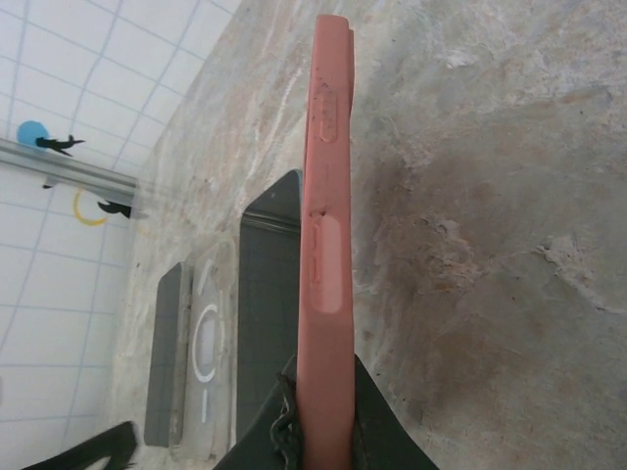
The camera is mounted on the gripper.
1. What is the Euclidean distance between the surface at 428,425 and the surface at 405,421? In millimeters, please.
10mm
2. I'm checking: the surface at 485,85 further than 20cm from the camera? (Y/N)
N
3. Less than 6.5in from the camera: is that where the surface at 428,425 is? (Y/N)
Y
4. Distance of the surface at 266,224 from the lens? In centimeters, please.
22.9cm
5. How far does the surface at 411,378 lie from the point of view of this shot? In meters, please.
0.135m
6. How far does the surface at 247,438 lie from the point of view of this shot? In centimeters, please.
5.8cm
